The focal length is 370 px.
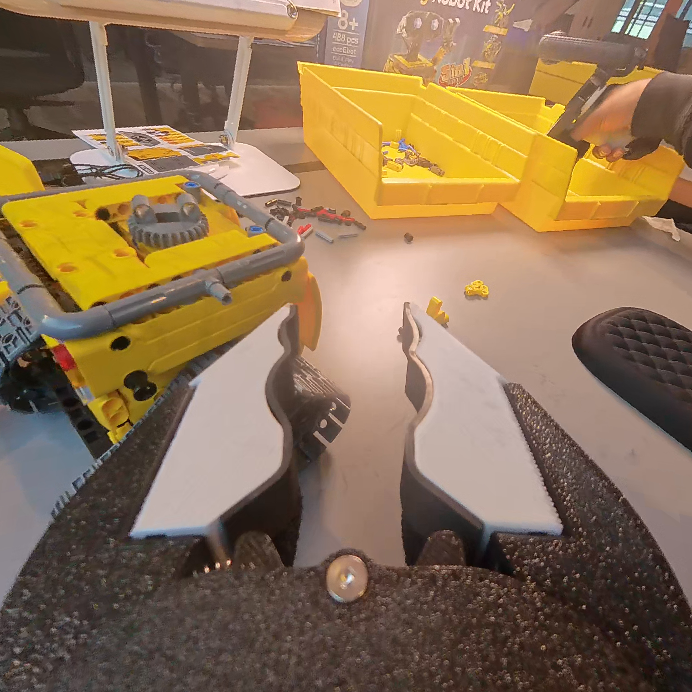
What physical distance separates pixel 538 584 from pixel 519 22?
2.982 ft

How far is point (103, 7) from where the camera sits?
0.285 metres

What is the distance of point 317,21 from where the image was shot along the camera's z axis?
16.07 inches

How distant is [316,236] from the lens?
1.274 ft

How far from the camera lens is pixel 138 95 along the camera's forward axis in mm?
2234

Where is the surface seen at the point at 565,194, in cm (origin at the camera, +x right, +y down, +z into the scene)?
(25.9, -17.7, 42.1)

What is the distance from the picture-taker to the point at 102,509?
6.6 cm

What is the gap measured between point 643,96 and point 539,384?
417 millimetres

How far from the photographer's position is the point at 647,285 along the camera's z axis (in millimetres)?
413

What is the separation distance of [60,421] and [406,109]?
659mm

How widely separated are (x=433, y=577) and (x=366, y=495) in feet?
0.504

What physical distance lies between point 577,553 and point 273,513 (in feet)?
0.172

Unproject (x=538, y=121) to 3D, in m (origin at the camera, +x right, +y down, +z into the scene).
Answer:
(0.349, -0.405, 0.651)

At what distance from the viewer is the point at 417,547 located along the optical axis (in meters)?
0.181

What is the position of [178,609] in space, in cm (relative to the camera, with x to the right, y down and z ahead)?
(-2.2, 3.5, 5.0)

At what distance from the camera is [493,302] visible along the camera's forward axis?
347 mm

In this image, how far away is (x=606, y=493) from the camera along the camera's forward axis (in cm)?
6.7

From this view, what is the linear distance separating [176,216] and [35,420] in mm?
143
